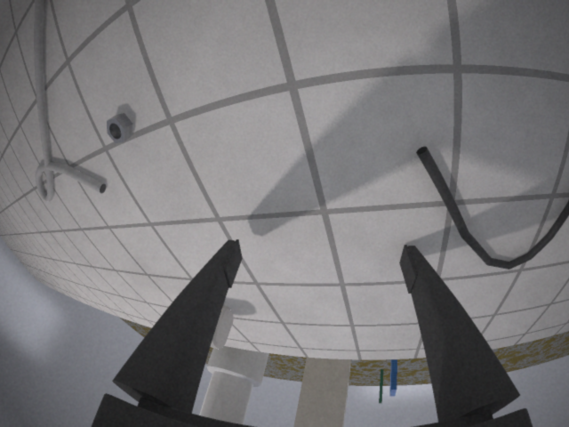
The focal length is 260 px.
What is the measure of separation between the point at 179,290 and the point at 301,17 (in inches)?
8.61

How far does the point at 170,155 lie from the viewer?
0.386 feet

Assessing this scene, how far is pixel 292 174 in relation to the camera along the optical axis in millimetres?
109

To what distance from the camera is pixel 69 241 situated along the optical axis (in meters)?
0.23

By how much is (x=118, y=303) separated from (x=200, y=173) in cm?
32.1

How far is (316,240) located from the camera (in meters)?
0.13

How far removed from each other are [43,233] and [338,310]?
15.19 inches

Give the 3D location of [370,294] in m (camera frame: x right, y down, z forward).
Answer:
(0.052, 0.050, 0.152)

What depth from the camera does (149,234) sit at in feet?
0.55

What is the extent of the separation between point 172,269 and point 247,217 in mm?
99

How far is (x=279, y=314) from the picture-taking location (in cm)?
19.5

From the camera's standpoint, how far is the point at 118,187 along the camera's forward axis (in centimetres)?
14.4

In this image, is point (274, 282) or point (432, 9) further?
point (274, 282)

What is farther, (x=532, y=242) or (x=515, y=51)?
(x=532, y=242)

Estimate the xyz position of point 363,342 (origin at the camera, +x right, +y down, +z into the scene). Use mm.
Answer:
(66, 112, 202)

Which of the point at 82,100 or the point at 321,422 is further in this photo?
the point at 321,422

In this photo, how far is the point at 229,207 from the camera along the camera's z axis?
5.14 inches
